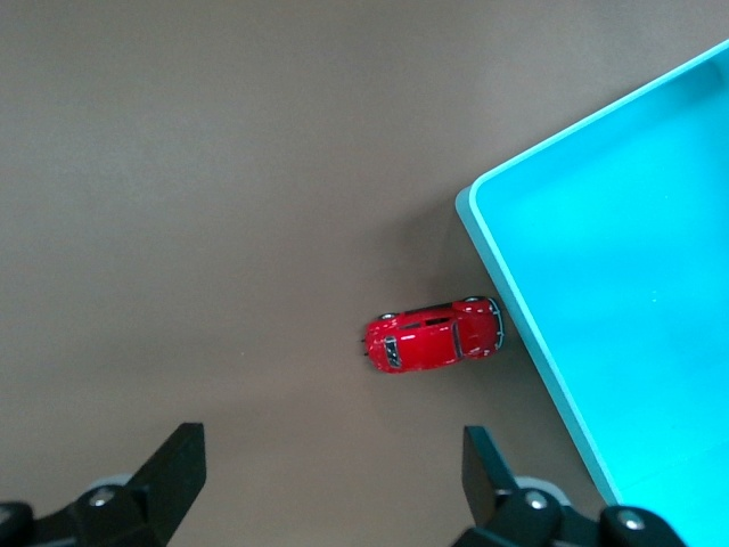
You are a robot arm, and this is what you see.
Any idea how far the point at (306,56) is from the point at (483,100), in cm?
Best guess: 14 centimeters.
The point at (535,131) to the point at (472,283), how far, in cm?
I get 13 centimeters.
How far does the point at (535,131) lie from the point of view of this shot, in cm?
Its depth is about 34 centimeters.
Measure how far the point at (248,467) and the point at (123,161) are from each other. In cm, please.
Just about 27 centimeters.
What's the camera's distance to the point at (483,100), in cm?
It's roughly 34 centimeters from the lens.
what depth is the point at (248,467) at
In cm, please.
Approximately 38 centimeters.
